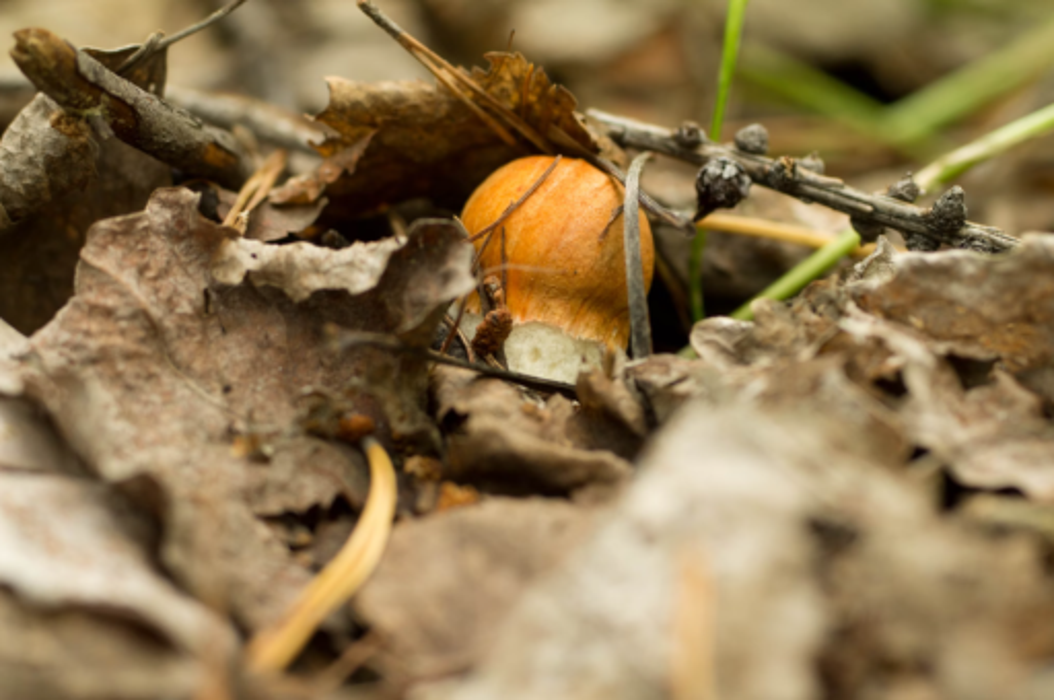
farther item, point column 1032, row 371 vs the twig seen at column 807, row 188: The twig seen at column 807, row 188
the mushroom camera depth: 0.13 m
sensor-to-point column 425, row 128 distance: 0.15 m
direct distance the mushroom seen at column 556, row 262–the twig seen at column 807, row 188: 0.04 m
range to point column 388, row 196: 0.15 m
